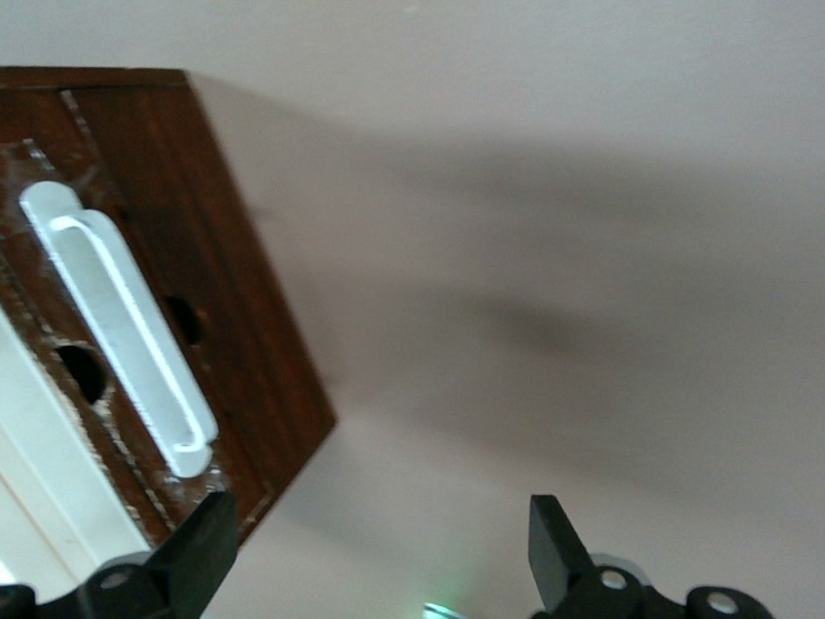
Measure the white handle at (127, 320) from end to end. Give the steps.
Actual size ≈ 20.9 cm
Edge pixels: (48, 182), (208, 462)
Apparent size = √((208 - 48)² + (462 - 182)²) = 322 px
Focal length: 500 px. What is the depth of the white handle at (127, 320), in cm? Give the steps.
Distance = focal length × actual size / apparent size = 500 × 20.9 / 322 = 32.5 cm
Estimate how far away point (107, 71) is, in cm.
33.7
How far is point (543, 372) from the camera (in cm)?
41.5
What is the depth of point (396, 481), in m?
0.54
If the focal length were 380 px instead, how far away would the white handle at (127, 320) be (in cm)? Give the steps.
Distance = focal length × actual size / apparent size = 380 × 20.9 / 322 = 24.7 cm
